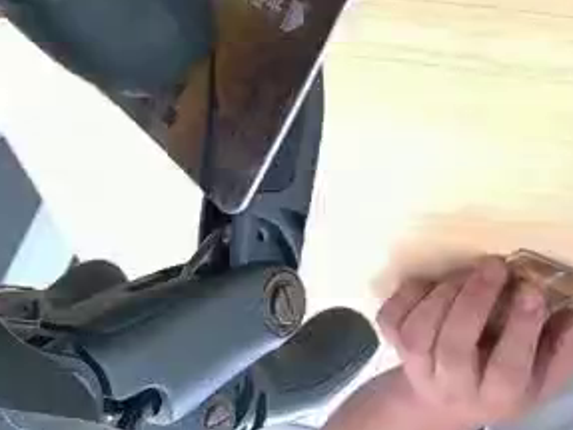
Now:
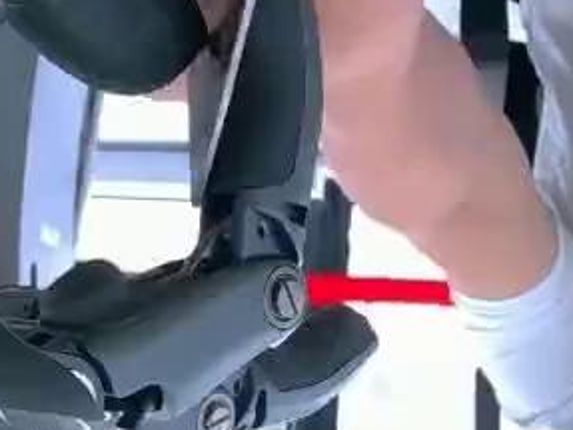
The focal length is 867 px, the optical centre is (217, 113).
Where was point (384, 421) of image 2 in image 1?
out of view
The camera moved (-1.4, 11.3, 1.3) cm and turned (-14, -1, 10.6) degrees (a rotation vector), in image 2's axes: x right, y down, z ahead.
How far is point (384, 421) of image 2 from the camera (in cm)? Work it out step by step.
Same point in image 1: out of view, so can't triangulate
Estimated depth ≈ 306.2 cm
